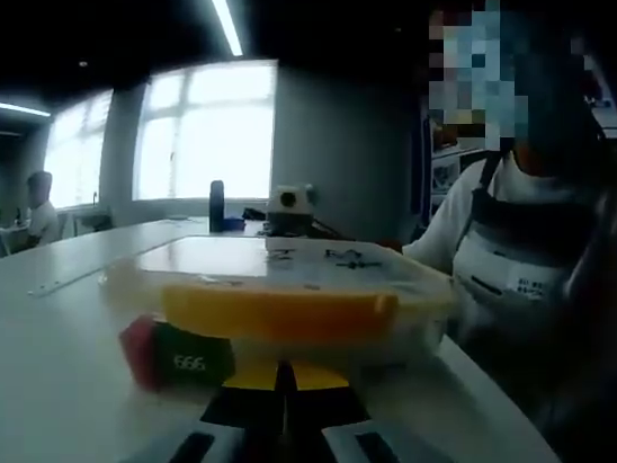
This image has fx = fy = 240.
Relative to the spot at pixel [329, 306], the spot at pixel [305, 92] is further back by 2303 mm.
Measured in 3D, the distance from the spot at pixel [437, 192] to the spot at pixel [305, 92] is 1748 mm.
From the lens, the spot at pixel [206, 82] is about 2328 mm away.
